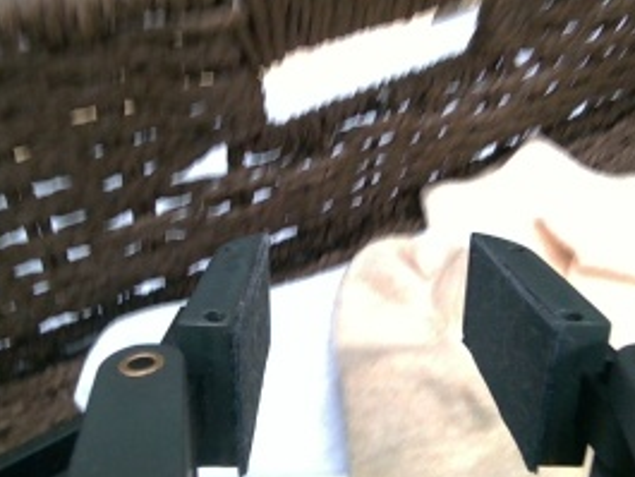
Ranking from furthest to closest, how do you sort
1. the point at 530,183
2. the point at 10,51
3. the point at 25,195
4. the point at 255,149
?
1. the point at 530,183
2. the point at 255,149
3. the point at 25,195
4. the point at 10,51

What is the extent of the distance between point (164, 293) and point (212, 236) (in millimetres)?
31

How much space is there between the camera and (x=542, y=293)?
0.08 metres

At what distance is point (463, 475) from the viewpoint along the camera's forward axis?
126 mm

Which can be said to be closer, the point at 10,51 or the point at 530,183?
the point at 10,51

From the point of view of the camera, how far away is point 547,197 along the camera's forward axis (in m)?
0.21

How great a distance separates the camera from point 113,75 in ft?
0.40

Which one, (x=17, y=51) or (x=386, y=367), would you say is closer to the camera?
(x=17, y=51)

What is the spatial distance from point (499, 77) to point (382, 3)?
0.216 ft

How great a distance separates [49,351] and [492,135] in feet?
0.60

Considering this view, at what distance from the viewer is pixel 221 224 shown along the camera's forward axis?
16.8 cm

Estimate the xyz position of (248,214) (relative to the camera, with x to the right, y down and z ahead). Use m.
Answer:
(-0.023, -0.008, 0.170)

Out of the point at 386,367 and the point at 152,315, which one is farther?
the point at 152,315

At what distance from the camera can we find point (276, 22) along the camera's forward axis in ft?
0.43

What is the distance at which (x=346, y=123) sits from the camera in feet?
0.55

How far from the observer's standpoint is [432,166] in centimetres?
20.5

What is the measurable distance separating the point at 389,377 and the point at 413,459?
0.02 metres

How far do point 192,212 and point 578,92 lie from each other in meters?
0.17

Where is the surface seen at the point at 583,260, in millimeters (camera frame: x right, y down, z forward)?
(87, 7, 170)

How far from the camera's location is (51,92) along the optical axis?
116mm

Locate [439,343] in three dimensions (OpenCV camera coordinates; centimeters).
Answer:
(3.6, 3.1, 15.3)

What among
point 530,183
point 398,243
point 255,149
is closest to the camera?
point 255,149

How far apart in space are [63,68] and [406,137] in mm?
112
